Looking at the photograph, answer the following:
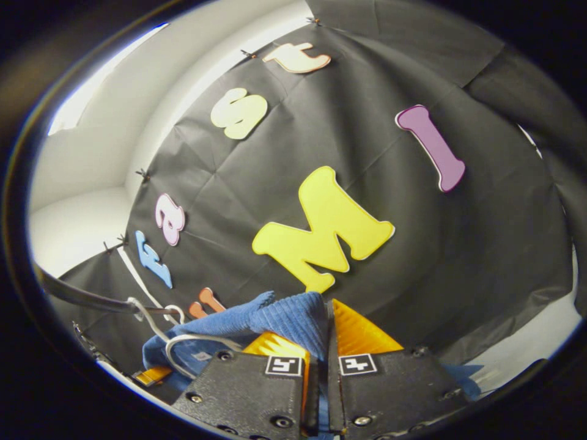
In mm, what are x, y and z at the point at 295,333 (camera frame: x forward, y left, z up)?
(90, 1, -70)

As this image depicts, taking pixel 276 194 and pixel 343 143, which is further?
pixel 276 194

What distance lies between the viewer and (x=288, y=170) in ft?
1.72

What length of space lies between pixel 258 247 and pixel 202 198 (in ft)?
0.94

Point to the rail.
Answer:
(85, 297)

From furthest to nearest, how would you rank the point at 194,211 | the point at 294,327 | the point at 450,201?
1. the point at 194,211
2. the point at 450,201
3. the point at 294,327

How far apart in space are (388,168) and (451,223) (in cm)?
26.1

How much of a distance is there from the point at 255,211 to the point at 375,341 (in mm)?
520

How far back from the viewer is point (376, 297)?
1.646 ft

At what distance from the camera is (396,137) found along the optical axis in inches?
16.85

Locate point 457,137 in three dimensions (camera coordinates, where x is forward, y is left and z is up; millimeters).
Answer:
(371, -463, 285)

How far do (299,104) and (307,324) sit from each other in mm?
611

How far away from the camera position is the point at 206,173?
62.2cm

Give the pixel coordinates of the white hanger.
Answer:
(170, 346)

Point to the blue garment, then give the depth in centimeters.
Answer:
(287, 318), 10.3 centimeters

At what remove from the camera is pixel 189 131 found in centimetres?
64.6

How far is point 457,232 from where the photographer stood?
1.382 ft

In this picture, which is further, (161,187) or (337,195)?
(161,187)

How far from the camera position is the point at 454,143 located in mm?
379

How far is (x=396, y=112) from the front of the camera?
416 millimetres
